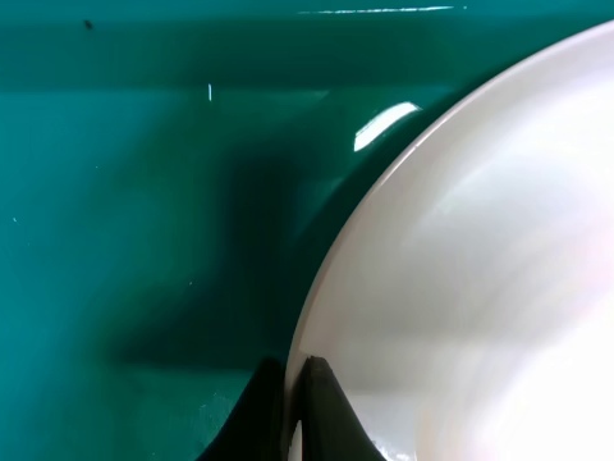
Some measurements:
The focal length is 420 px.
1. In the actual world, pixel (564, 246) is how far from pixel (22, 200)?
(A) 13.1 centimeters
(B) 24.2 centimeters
(A) 13.1 centimeters
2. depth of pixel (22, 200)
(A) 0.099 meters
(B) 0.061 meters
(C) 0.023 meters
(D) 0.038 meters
(A) 0.099 meters
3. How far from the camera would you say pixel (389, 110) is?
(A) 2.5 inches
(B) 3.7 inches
(B) 3.7 inches
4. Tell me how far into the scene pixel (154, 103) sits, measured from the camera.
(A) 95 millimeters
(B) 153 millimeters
(A) 95 millimeters
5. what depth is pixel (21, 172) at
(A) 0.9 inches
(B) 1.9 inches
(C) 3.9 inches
(C) 3.9 inches
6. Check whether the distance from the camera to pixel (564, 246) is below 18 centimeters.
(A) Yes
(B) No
(A) Yes
